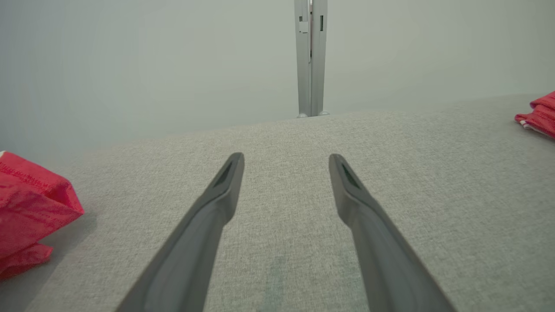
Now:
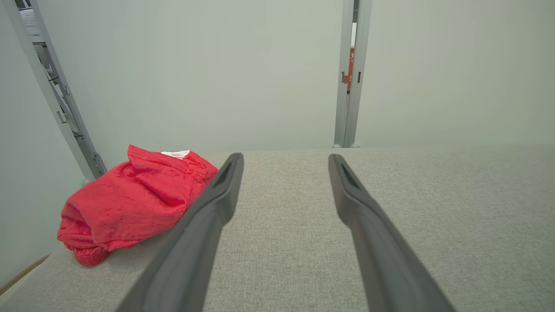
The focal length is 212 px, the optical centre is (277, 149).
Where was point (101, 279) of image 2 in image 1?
out of view
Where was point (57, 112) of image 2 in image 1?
out of view
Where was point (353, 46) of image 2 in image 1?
out of view
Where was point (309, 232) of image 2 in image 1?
[221, 291]
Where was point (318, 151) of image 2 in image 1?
[267, 125]
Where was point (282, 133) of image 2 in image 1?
[233, 105]
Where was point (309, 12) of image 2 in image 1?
out of view
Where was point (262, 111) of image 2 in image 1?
[203, 78]
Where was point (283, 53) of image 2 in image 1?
out of view
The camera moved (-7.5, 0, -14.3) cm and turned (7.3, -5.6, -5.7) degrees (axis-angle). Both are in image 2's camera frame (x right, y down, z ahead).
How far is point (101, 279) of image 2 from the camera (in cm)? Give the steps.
Same point in image 1: out of view, so can't triangulate
Depth by eye ~ 23.1 cm
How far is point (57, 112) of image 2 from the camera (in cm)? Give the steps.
Same point in image 1: out of view, so can't triangulate
Depth by eye ~ 56.0 cm
